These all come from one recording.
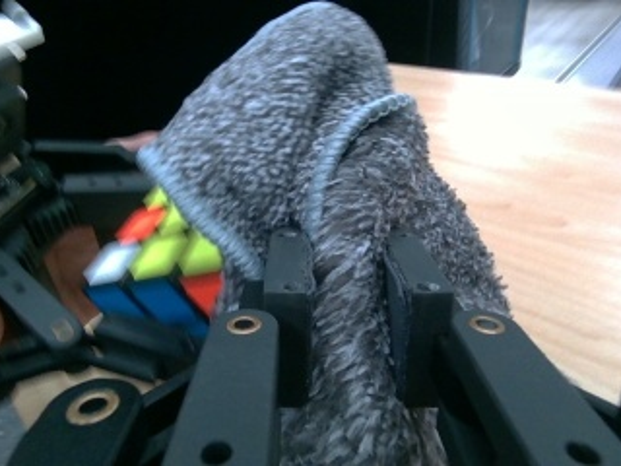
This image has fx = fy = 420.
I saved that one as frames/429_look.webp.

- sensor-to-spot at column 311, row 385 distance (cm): 8.0
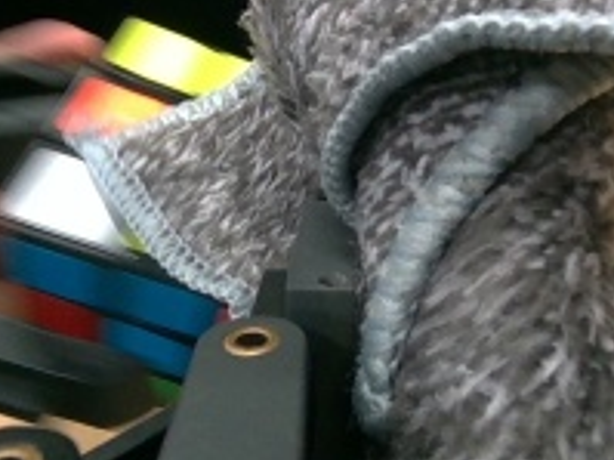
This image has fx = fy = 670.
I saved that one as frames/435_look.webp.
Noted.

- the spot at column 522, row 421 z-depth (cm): 6.4
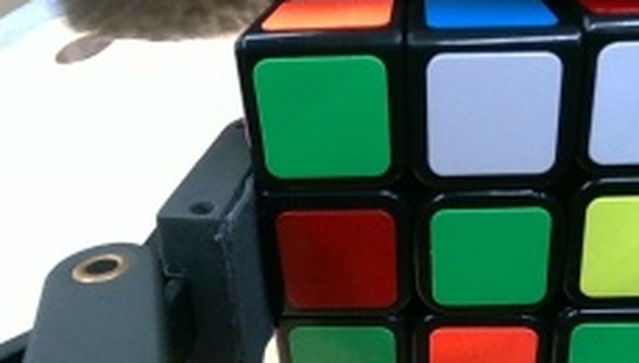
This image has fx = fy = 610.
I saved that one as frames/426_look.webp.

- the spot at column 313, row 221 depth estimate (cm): 8.4
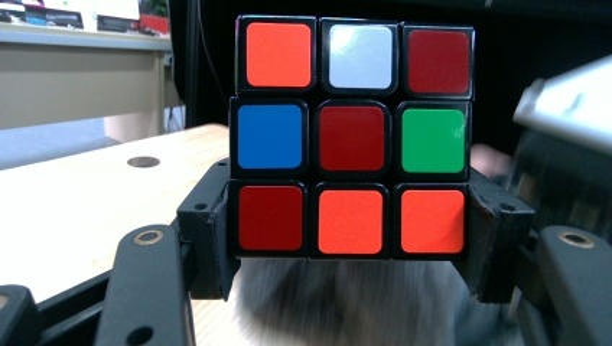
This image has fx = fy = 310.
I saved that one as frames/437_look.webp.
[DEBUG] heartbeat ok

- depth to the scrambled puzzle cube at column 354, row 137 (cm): 8.2
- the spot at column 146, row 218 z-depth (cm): 36.8
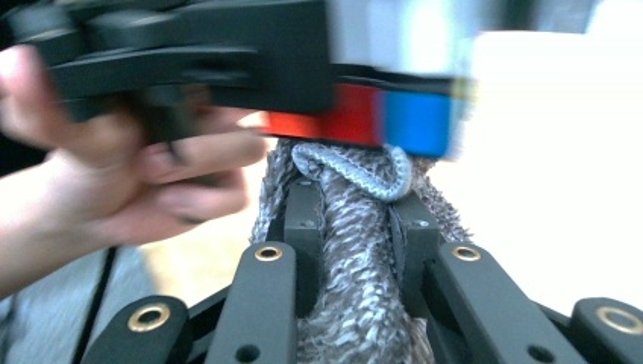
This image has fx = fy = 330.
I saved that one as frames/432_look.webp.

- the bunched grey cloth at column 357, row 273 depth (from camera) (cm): 7.6
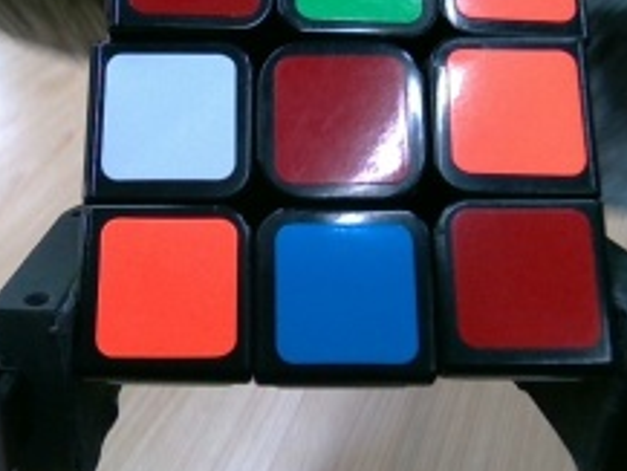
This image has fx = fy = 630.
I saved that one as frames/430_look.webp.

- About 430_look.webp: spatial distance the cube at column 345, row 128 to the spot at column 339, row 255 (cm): 1.6
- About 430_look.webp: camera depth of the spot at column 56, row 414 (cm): 7.3
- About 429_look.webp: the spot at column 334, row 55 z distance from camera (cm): 11.4
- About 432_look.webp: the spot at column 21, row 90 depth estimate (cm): 8.6
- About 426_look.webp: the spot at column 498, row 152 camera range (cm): 7.5
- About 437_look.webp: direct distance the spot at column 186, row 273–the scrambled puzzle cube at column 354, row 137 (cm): 5.3
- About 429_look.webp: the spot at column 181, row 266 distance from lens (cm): 11.8
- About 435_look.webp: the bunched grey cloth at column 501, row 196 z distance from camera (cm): 7.1
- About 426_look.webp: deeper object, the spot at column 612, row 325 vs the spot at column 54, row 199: spot at column 54, row 199
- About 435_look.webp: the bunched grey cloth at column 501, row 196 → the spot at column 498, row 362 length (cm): 1.8
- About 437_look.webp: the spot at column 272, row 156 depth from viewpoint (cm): 8.3
